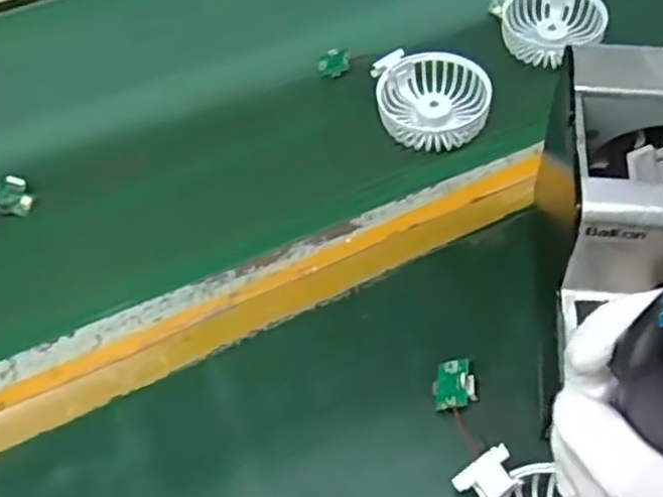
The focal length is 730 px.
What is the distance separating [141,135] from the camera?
1.975ft

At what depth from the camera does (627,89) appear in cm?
36.6

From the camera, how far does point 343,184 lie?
63.0cm

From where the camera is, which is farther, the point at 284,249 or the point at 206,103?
the point at 206,103

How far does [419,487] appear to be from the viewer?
1.346 feet

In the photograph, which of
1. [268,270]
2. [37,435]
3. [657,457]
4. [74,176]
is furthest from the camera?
[74,176]

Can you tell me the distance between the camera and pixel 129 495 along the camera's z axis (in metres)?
0.44

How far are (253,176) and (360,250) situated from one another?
0.16 metres

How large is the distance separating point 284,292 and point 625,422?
0.968 ft

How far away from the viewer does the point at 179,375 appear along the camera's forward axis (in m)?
0.47

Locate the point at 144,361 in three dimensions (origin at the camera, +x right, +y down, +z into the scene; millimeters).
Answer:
(-116, 70, 483)

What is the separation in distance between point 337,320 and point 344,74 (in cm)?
23.7

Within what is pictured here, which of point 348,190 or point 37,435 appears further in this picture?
point 348,190

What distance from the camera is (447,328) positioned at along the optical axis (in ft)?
1.54

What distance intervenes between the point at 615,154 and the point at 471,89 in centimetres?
17.2

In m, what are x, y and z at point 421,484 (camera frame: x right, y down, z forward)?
(0.050, 0.129, 0.411)

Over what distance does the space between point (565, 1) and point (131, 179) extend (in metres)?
0.40

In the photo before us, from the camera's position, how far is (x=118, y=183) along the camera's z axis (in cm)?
60.3

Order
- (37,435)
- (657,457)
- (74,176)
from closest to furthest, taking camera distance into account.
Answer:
(657,457)
(37,435)
(74,176)

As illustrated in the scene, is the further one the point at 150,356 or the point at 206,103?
the point at 206,103

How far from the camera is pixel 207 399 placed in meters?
0.46

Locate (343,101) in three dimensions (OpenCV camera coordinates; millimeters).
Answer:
(10, -126, 620)

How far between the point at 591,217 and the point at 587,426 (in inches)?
4.95
